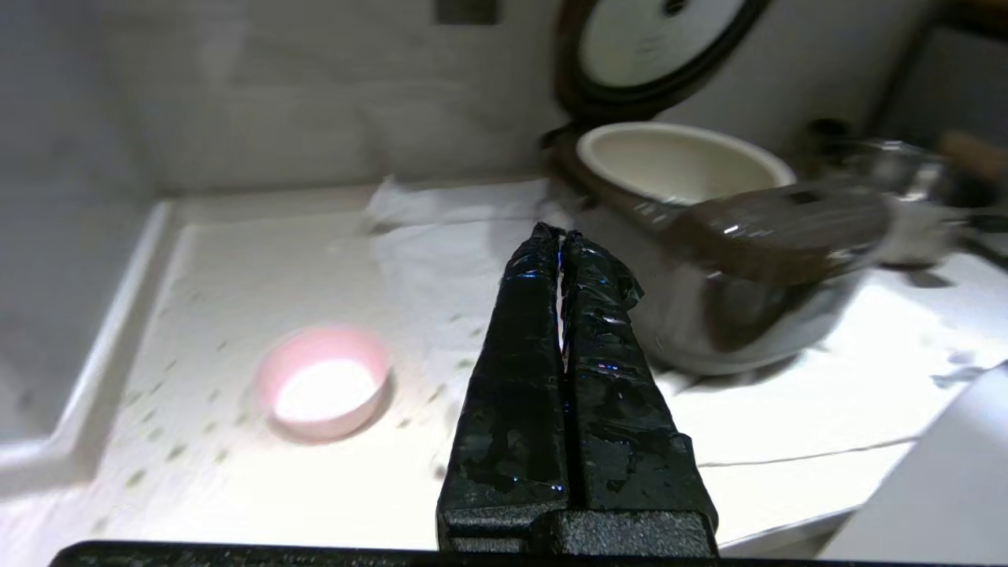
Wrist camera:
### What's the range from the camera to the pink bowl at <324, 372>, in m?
0.510 meters, roughly.

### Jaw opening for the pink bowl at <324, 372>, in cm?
That'd be about 11.3 centimeters.

